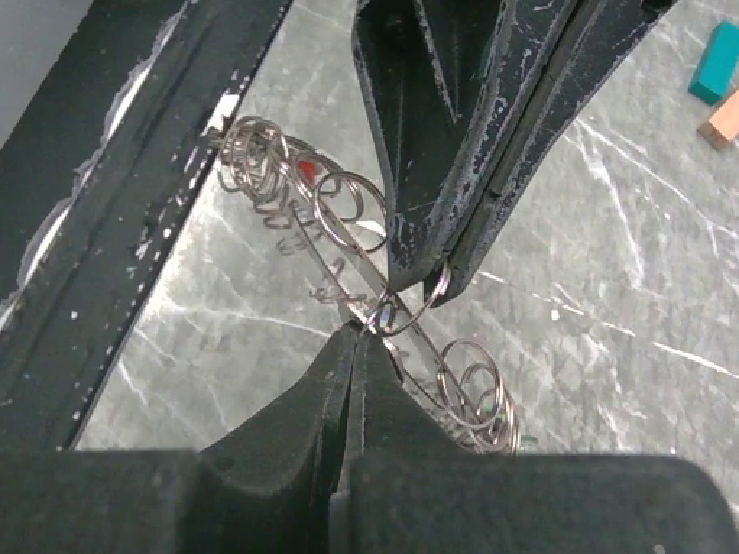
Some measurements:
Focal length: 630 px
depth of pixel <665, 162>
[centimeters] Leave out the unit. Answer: 48.7
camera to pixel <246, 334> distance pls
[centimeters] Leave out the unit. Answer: 39.4
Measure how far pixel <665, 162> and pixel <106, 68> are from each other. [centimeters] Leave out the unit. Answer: 41.7
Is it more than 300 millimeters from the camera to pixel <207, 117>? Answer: Yep.
